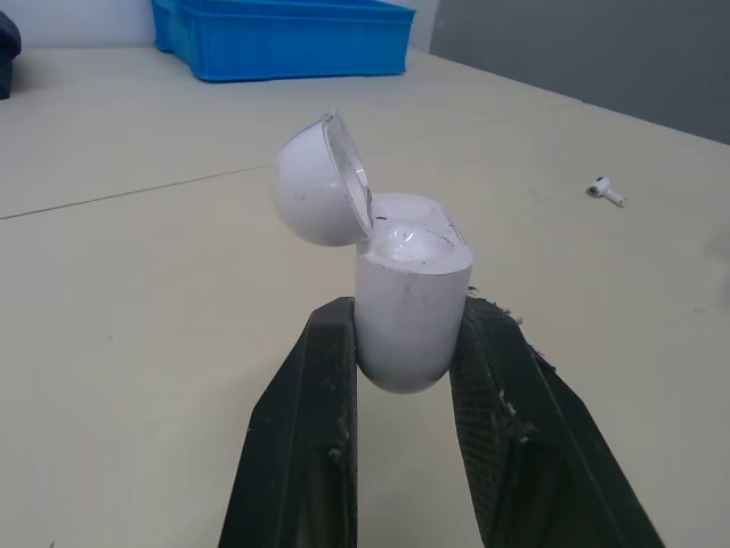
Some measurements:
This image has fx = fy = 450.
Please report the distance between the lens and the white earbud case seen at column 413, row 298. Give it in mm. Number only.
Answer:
73
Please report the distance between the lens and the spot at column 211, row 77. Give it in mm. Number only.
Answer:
469
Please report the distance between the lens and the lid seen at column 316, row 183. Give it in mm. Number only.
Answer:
71
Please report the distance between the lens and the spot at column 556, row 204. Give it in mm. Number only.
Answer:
325
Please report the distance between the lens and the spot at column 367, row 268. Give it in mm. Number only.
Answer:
76
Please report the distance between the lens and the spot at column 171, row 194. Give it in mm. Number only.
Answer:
276
